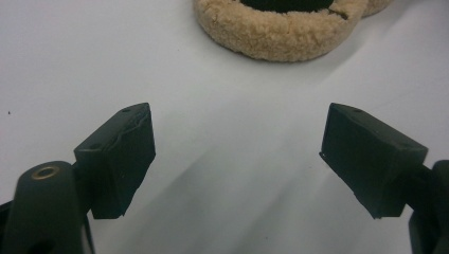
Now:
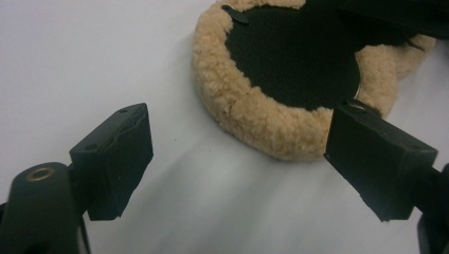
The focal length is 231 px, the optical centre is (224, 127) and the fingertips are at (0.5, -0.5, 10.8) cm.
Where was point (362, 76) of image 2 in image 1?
out of view
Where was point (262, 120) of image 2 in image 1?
[238, 17]
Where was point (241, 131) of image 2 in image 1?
[227, 35]
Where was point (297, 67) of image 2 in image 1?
out of view
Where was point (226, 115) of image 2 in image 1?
[214, 24]
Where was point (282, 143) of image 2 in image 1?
[256, 36]
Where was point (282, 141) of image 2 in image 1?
[256, 34]
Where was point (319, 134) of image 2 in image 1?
[286, 28]
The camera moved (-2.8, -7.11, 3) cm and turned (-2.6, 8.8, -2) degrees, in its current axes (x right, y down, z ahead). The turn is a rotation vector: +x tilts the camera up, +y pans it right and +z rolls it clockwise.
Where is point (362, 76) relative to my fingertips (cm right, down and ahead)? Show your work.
In image 1: out of view, so can't triangulate
Depth by eye ≈ 14.8 cm
Right of the camera = (x - centre x) · depth / focal length = (362 - 224) · 14.8 / 231 = 8.8 cm
Down from the camera = (y - centre y) · depth / focal length = (76 - 127) · 14.8 / 231 = -3.3 cm
From the fingertips = (right, down, depth) - fingertips = (8.8, -3.3, 14.8) - (0.5, -0.5, 10.8) = (8.3, -2.8, 4.0) cm
Between the fingers? no
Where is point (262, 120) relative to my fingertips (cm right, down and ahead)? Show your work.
In image 1: (238, 17)
Lens distortion: small
Without the rotation = (238, 17) rotated by (2.6, -8.8, 2) degrees = (206, 4)
Shift in y = 4 - 120 = -116 px
Pixels from centre = 4 - 127 = -123 px
Depth = (focal length · move down - pixels from centre · move ahead) / shift = (231 · (-7.11) - (-123) · 3) / (-116) = (-1642.41 - (-369)) / (-116) = -1273.41 / (-116) = 11.0 cm
Right of the camera = (x - centre x) · depth / focal length = (262 - 224) · 11.0 / 231 = 1.8 cm
Down from the camera = (y - centre y) · depth / focal length = (120 - 127) · 11.0 / 231 = -0.3 cm
From the fingertips = (right, down, depth) - fingertips = (1.8, -0.3, 11.0) - (0.5, -0.5, 10.8) = (1.3, 0.2, 0.2) cm
Between the fingers? yes
